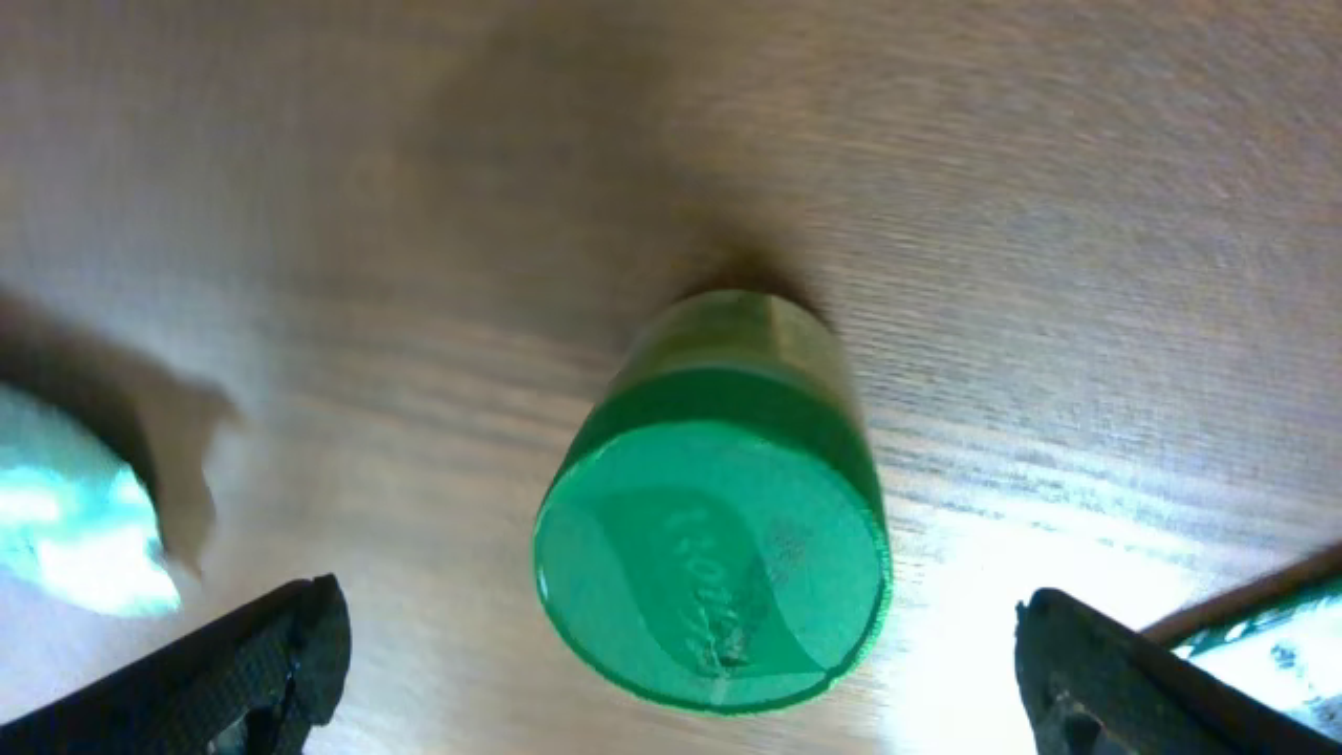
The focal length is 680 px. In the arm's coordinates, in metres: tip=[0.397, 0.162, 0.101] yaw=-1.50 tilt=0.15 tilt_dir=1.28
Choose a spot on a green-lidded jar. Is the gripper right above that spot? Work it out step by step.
Green-lidded jar: pixel (716, 546)
Where the gripper would land: (684, 526)
Gap right in the image ≈ 0.006 m
Gap up in the image ≈ -0.003 m
Image right, in the arm's axes = (cos(yaw), sin(yaw)) = (cos(-1.50), sin(-1.50)) = (0.071, -0.997)
Image up, in the arm's axes = (-sin(yaw), cos(yaw)) = (0.997, 0.071)
Move = gap right × image right + gap up × image up = 0.006 × (0.071, -0.997) + (-0.003) × (0.997, 0.071) = (-0.003, -0.006) m
Goal = tip + move = (0.397, 0.162) + (-0.003, -0.006) = (0.394, 0.156) m
Length of the move = √((-0.003)² + (-0.006)²) = 0.007 m
Lined up (within 0.02 m)? 0.007 < 0.02, so yes
